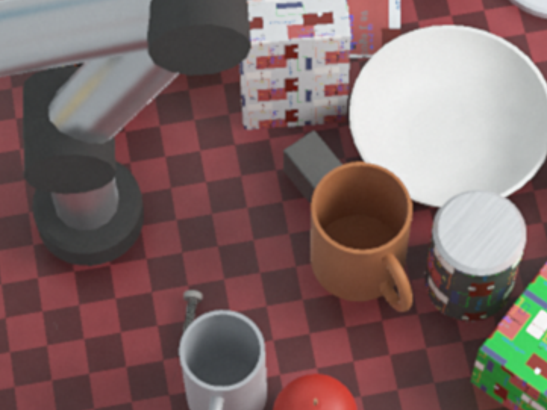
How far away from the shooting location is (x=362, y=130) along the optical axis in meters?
1.55

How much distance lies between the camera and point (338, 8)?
145.8 cm

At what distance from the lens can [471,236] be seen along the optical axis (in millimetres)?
1421

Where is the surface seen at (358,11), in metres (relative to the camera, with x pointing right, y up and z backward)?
(0.077, 0.176, -1.633)

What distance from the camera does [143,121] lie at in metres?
1.59

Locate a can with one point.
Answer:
(475, 254)

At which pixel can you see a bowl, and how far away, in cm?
(452, 114), 158.5 cm

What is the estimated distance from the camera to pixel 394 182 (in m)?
1.46

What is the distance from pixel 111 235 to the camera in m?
1.51

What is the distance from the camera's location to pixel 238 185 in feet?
5.13

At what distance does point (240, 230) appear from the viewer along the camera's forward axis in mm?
1545

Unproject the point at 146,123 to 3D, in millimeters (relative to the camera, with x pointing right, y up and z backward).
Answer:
(-112, 72, -1589)
